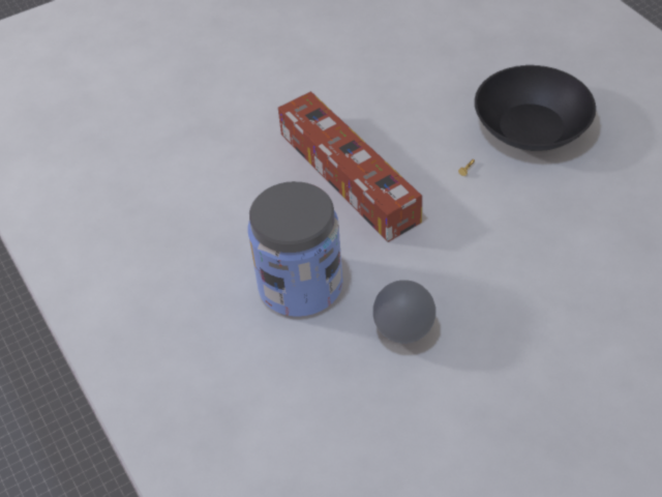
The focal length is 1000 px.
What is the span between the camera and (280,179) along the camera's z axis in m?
1.043

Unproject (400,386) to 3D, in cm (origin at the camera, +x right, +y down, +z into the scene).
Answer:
(6.1, 12.1, 87.1)

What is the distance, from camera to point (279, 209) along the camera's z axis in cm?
87.1

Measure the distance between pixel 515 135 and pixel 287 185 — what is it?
301 mm

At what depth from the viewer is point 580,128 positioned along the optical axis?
40.94 inches

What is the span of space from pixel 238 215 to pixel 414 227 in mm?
179

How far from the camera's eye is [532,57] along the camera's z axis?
3.773ft

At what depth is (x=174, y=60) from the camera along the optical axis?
46.38 inches

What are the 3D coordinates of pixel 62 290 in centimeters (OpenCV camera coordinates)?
(-25.6, 4.0, 96.2)

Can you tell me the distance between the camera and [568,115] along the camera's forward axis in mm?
1071

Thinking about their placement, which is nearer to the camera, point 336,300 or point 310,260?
point 310,260

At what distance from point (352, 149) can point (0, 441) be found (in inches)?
38.23

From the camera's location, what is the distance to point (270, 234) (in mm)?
853

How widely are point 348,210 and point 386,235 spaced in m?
0.058

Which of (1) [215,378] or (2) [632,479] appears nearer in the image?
(2) [632,479]

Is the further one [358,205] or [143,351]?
[358,205]

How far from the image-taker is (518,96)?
1094 millimetres
